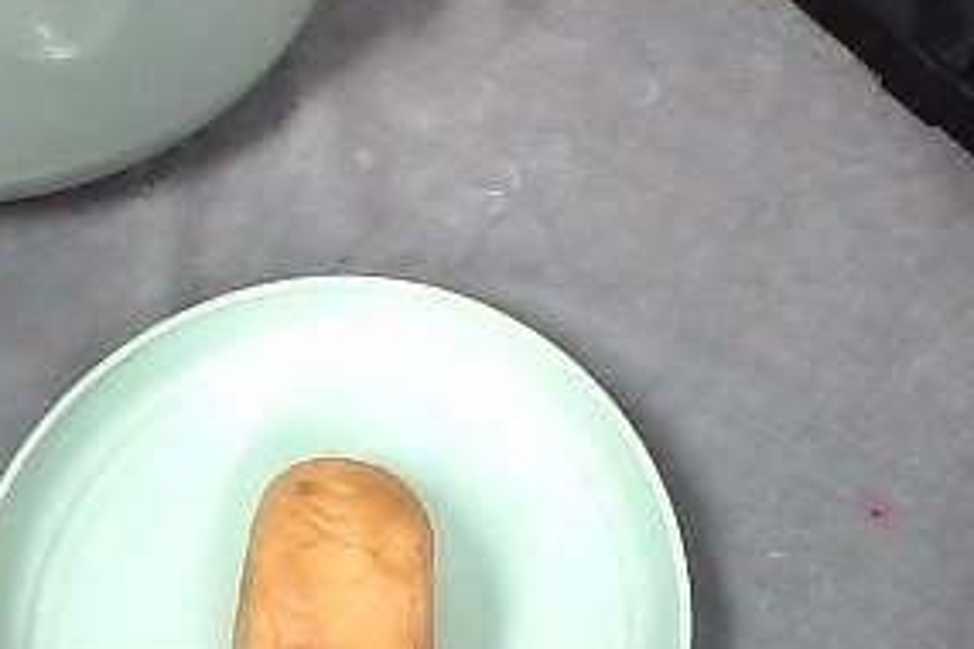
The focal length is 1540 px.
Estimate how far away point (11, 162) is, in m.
0.49
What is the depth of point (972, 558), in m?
0.45
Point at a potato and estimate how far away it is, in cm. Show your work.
Pixel: (336, 578)
Edge pixels: (237, 637), (432, 637)
Size in pixels = 432 − 237 = 195 px
Real size ≈ 5.1 cm
Depth = focal length × real size ÷ size in pixels = 1540 × 5.1 ÷ 195 = 40.3 cm
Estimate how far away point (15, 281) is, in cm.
51.5
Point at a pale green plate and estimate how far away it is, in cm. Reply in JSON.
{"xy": [93, 630], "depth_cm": 43.7}
